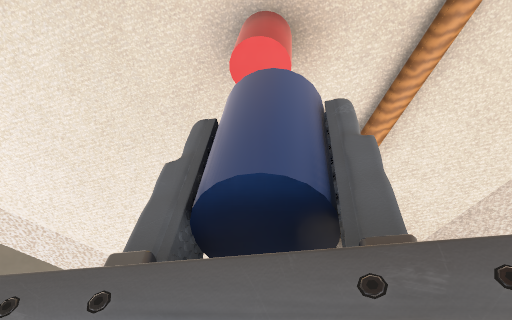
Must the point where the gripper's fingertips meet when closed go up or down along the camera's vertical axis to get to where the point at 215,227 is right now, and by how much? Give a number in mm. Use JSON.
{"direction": "down", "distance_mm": 33}

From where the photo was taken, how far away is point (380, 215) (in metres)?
0.088

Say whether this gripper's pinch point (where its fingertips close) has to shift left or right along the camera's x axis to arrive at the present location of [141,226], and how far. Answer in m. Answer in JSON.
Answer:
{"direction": "left", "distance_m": 0.040}

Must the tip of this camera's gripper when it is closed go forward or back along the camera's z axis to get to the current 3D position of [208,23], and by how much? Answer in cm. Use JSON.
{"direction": "forward", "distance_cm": 15.3}

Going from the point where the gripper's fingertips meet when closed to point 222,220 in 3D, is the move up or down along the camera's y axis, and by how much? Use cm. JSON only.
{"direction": "down", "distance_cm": 3.0}

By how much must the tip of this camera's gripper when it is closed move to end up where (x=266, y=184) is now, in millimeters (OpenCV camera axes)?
(-5, 19, -58)

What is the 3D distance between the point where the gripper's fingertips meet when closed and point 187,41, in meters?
0.198

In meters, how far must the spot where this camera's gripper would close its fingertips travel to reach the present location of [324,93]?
0.196

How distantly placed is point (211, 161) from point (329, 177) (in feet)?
0.118

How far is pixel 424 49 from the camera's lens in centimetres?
29.0

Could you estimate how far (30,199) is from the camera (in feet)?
1.473

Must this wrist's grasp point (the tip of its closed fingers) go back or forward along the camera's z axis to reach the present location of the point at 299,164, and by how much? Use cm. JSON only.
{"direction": "back", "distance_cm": 5.4}

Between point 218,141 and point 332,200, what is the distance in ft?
0.139

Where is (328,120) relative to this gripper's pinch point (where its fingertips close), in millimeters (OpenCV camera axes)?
(19, -1, -23)

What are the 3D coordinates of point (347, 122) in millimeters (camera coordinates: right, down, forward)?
(32, -13, 126)

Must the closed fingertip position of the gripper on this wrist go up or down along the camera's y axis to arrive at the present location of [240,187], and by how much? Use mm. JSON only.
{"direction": "down", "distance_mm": 20}

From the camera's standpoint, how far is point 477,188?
0.385 m

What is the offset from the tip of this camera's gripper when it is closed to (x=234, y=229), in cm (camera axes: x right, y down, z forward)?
(-1.4, 3.3, -4.7)

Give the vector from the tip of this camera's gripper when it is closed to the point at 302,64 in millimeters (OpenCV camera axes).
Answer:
(34, -71, 167)

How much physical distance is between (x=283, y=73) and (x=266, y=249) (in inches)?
2.82
